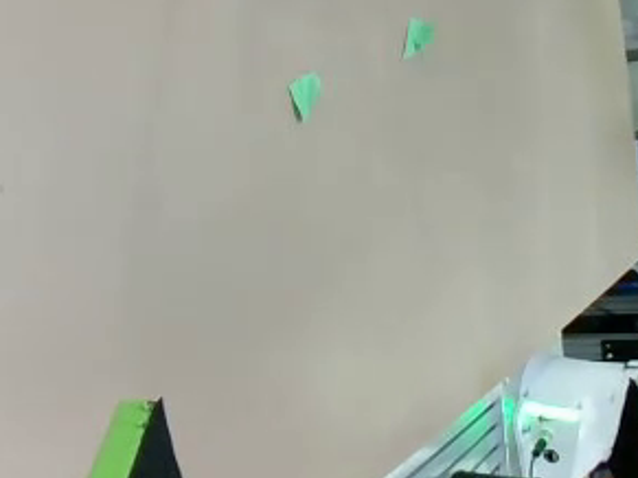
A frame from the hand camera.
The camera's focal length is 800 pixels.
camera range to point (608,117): 100.4 cm.
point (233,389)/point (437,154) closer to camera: Point (233,389).
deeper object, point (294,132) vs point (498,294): Point (498,294).
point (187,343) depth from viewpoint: 38.3 cm.
